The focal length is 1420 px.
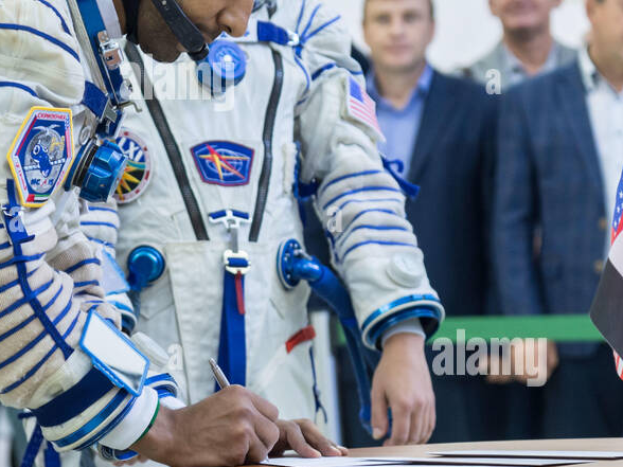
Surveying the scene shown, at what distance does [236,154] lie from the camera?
275 cm

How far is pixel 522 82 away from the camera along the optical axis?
4.81 meters

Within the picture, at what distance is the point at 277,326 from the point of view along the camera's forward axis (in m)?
2.80

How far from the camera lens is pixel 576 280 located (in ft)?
15.2

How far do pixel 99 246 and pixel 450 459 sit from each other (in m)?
0.77

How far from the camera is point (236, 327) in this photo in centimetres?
268

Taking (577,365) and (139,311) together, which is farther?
(577,365)

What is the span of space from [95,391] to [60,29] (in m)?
0.46

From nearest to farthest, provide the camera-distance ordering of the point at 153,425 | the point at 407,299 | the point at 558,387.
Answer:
the point at 153,425, the point at 407,299, the point at 558,387

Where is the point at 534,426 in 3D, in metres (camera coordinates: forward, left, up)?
(4.67, -0.70, -0.61)

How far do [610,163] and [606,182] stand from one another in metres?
0.09

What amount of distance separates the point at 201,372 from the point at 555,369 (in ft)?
7.03

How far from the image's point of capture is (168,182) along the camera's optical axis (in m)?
2.71

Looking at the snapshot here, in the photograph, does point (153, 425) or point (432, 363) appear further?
point (432, 363)

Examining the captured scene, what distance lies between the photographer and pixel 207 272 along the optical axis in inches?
106

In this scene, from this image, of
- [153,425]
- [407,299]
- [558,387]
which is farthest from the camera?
[558,387]

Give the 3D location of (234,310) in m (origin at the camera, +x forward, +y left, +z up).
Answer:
(2.68, 0.14, -0.14)

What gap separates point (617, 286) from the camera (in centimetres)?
193

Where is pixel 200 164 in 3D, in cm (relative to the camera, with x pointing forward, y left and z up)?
(272, 21, 13)

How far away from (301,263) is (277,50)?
1.46 feet

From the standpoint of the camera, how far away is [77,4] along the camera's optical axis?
1878mm

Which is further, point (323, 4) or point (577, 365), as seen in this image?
point (577, 365)

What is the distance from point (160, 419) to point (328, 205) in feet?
3.48
